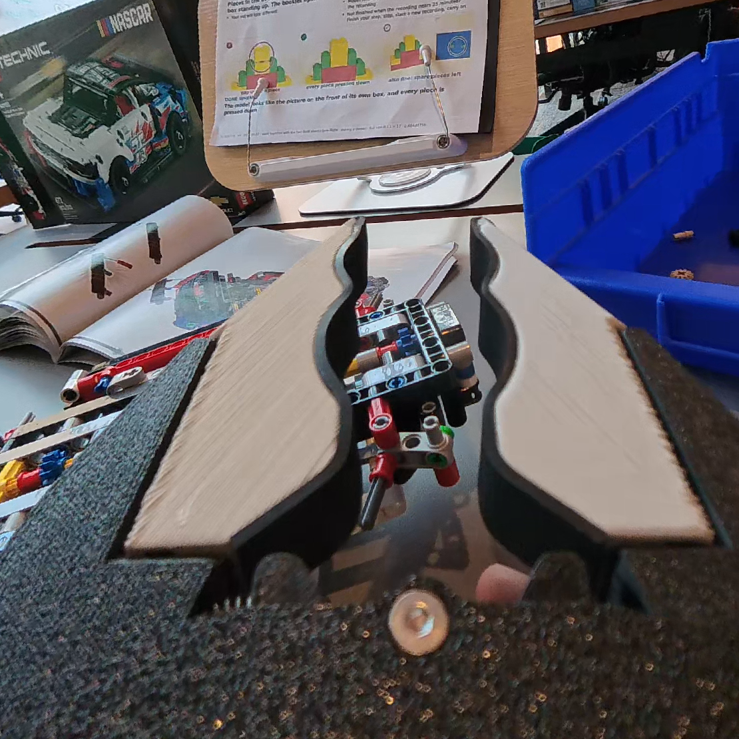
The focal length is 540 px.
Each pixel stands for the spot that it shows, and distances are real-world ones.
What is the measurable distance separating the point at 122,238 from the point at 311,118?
0.199 m

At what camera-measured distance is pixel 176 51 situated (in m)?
0.543

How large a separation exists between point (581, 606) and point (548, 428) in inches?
1.02

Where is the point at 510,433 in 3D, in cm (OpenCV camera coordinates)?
(2.0, 0.8, 7.7)

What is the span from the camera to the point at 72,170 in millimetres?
763

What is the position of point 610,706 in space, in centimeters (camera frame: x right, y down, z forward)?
(2.1, 2.8, 5.0)

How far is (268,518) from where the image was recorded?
0.070 metres

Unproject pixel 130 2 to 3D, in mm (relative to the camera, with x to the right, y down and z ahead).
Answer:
(-251, -389, 530)

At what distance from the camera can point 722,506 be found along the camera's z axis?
0.218 ft

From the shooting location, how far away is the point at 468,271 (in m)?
0.381

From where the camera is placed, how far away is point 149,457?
7.9cm

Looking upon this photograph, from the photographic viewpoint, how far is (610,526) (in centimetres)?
6.6

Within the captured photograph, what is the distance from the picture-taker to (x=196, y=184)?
65.9 cm

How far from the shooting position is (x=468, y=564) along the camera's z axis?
205 mm

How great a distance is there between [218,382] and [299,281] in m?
0.030
